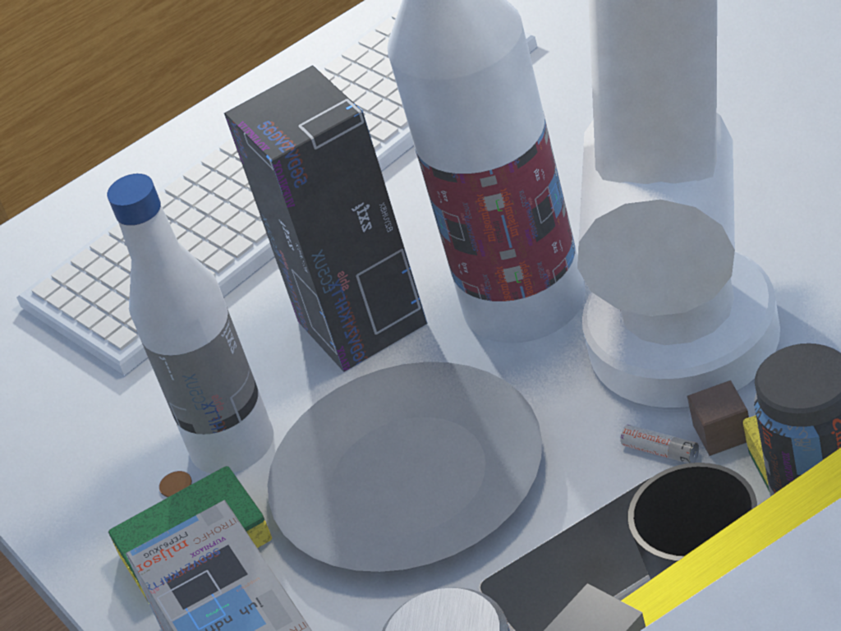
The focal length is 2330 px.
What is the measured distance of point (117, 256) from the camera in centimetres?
174.2

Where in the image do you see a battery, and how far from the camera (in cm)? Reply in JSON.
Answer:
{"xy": [659, 444], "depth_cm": 148.8}

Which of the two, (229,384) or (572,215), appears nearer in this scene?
(229,384)

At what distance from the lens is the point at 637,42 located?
135.2 cm

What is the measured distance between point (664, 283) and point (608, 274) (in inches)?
1.42

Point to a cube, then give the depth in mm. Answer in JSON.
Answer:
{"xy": [719, 417], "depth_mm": 1470}

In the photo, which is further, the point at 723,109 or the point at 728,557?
the point at 723,109

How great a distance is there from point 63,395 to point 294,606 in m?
0.365

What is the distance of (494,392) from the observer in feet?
5.095

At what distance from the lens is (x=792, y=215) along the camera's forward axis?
5.366ft

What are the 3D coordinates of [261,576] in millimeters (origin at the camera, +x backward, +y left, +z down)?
(-1396, 95, 156)

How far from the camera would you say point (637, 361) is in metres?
1.515

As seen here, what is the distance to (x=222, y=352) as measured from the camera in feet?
4.960

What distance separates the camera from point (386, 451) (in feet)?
5.086

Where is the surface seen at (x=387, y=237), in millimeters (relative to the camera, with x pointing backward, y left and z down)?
(-1576, 23, -53)

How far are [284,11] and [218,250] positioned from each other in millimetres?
1503

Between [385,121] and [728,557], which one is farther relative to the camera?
[385,121]

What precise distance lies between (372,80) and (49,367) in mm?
350

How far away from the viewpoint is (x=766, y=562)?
116.5 cm
